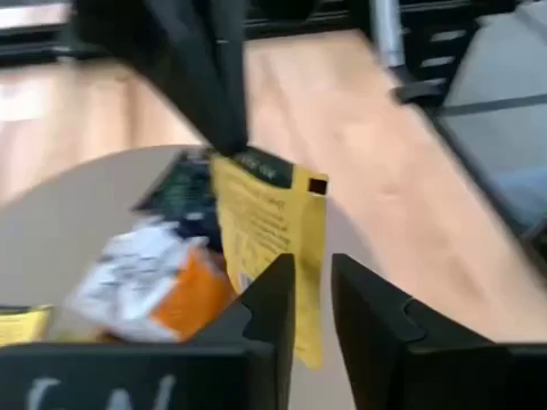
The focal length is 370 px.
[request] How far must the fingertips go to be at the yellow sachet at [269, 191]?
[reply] 3.2 cm.
